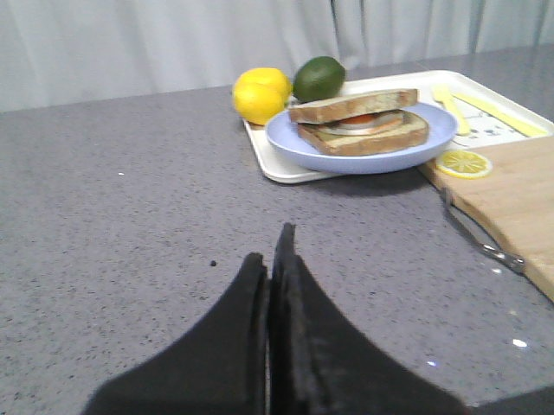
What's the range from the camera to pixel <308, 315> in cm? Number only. 8.5
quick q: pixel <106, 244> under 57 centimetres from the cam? yes
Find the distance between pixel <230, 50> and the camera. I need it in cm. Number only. 75.7
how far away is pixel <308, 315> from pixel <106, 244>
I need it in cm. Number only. 37.0
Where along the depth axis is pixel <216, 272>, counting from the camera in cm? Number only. 36.9
